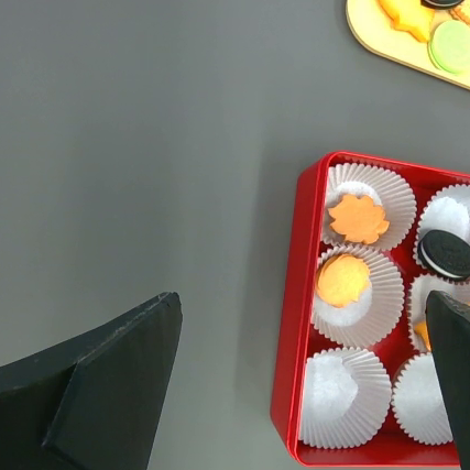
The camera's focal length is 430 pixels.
Input: Hit the white paper cup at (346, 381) from its left side, as seen in the image: would it move toward the picture's middle?
Output: No.
Input: If the goal is to get the white paper cup farther from the photo's vertical midline, should I tap its left or right side?
Output: Left.
Input: A card covers exactly one half of the image, left or right. Which half must it be if the orange cookie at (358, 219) is hidden?
Output: Right.
